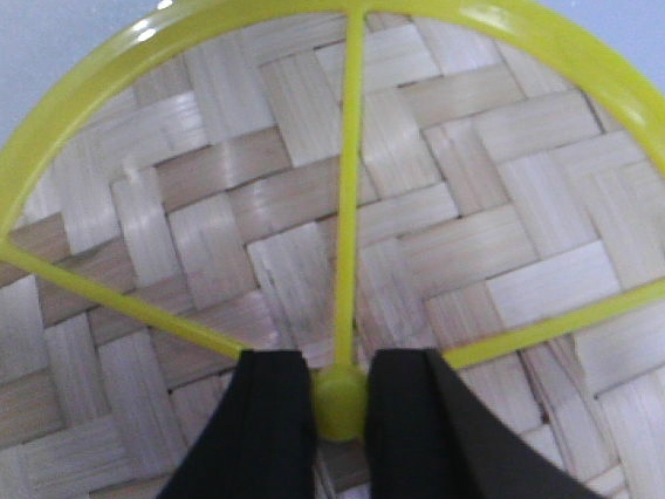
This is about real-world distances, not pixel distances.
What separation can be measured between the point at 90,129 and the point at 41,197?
0.073ft

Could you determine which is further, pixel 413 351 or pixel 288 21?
pixel 288 21

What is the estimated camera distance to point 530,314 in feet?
0.45

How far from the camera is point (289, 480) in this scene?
79 millimetres

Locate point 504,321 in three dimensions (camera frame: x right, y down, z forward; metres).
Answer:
(0.040, 0.017, 0.135)

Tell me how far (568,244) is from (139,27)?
0.12 m

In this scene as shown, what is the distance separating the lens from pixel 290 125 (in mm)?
145

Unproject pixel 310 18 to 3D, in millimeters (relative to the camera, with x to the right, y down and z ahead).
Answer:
(-6, -62, 153)

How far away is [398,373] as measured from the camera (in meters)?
0.11

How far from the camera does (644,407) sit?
140 mm

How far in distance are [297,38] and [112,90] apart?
0.171 feet

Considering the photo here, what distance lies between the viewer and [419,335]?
0.13 meters

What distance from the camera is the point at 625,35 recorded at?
0.17 meters

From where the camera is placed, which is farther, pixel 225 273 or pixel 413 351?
pixel 225 273

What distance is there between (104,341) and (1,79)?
0.10 meters

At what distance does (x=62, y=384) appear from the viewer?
14.6cm

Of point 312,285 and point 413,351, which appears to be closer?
point 413,351

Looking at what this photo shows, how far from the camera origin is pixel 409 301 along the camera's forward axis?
0.14m

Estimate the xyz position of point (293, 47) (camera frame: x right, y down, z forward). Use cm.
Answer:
(-1.0, -5.3, 15.1)

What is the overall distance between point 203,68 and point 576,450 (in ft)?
0.43

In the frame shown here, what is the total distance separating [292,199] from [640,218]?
0.284 feet
